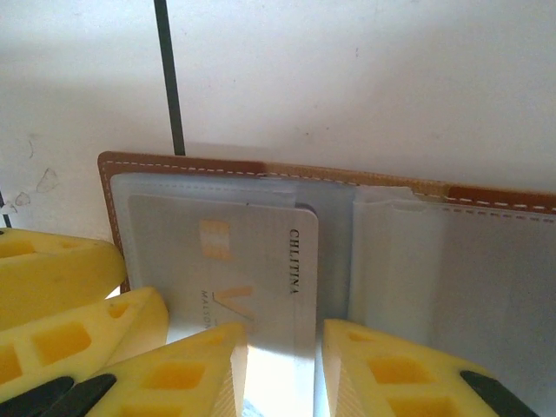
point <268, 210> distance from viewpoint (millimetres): 85
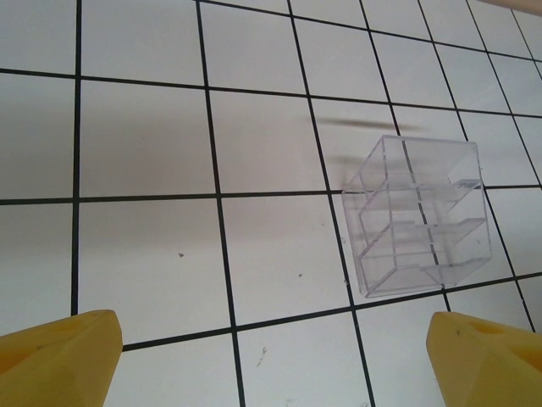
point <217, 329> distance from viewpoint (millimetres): 232
